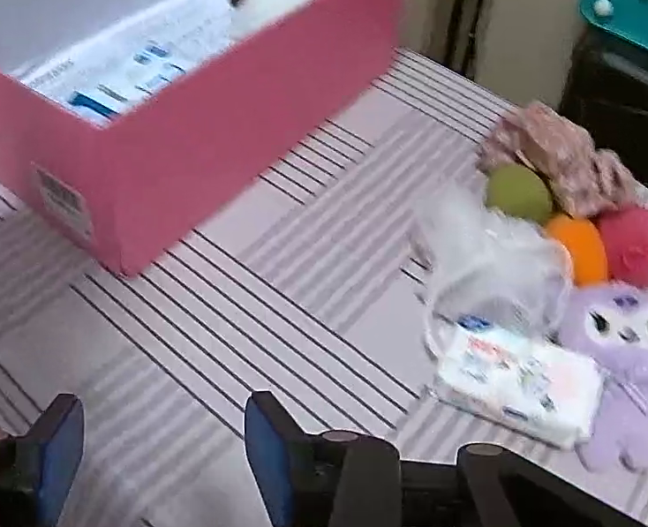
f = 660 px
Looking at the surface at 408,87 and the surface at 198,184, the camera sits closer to the surface at 198,184.
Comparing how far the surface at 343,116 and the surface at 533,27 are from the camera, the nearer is the surface at 343,116.
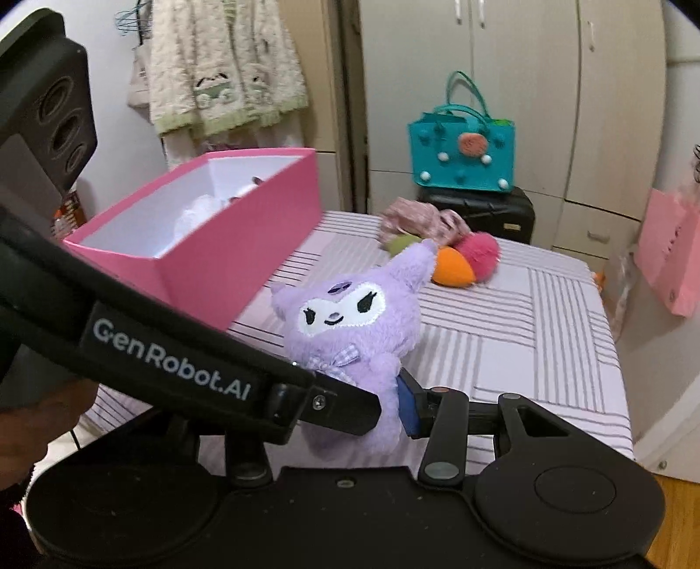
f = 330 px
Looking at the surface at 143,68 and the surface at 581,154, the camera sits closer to the surface at 581,154.
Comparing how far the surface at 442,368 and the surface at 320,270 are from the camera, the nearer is the surface at 442,368.
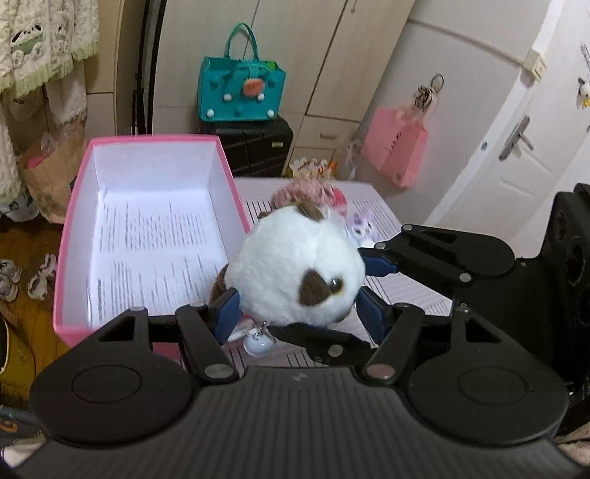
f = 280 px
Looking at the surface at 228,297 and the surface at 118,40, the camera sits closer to the surface at 228,297.
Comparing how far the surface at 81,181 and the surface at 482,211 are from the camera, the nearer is the surface at 81,181.
